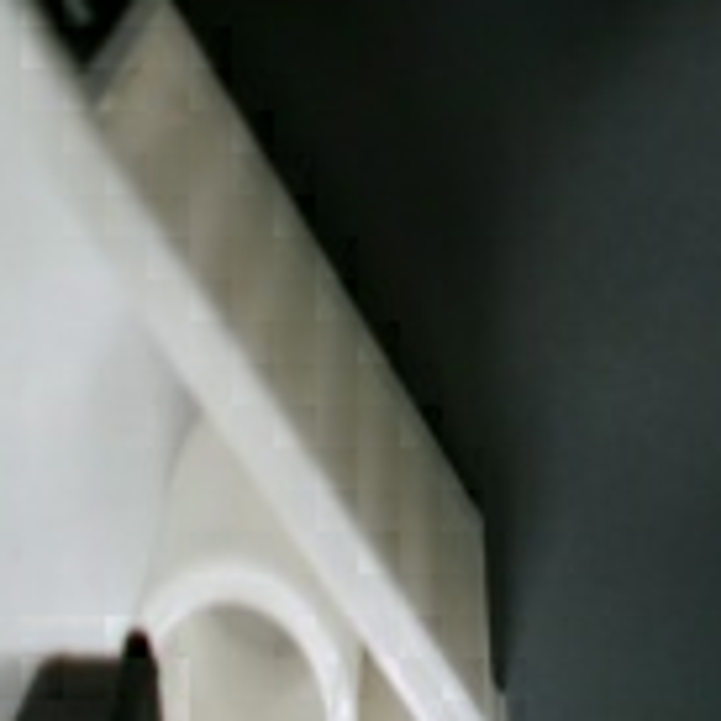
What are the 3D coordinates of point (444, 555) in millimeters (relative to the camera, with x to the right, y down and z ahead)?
(13, 17, 129)

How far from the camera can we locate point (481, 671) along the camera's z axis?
0.12 metres

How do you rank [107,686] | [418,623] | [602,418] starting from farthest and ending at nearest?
[602,418] → [418,623] → [107,686]

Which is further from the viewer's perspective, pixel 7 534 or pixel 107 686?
pixel 7 534

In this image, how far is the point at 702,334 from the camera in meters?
0.13

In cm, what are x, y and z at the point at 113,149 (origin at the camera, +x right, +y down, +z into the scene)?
(-2.8, -1.4, 9.9)

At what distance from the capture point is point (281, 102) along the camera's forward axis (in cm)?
12.6

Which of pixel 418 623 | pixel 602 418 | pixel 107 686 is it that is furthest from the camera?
pixel 602 418

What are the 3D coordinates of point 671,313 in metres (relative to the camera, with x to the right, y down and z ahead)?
(0.050, -0.004, 0.131)

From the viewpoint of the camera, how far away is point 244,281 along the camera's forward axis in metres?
0.11

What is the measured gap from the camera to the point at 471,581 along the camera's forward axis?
133mm

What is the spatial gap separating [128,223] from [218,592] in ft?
0.12

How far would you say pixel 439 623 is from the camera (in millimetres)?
119

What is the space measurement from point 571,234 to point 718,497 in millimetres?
40

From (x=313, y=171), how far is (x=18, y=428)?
2.17 inches

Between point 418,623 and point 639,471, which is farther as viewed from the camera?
point 639,471

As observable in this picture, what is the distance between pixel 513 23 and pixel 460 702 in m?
0.06

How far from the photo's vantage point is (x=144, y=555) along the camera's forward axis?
0.15 metres

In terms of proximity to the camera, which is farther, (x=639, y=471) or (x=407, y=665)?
(x=639, y=471)

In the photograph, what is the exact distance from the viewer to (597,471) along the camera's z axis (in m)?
0.14

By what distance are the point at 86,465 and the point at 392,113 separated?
0.06 m

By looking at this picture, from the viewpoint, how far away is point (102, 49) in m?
0.10

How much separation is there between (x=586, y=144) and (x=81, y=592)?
9.6 cm
